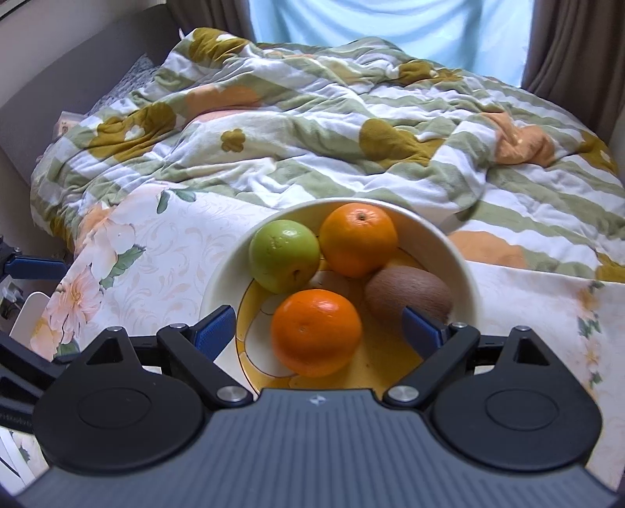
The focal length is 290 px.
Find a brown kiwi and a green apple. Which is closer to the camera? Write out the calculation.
Brown kiwi: at (408, 293), depth ≈ 17.3 cm
Green apple: at (283, 256), depth ≈ 19.3 cm
Comparison: 17.3 < 19.3
Answer: brown kiwi
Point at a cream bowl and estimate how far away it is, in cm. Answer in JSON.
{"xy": [219, 289], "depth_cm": 20.5}
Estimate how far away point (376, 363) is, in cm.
18.4
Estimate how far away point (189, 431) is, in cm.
4.2
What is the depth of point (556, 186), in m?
0.49
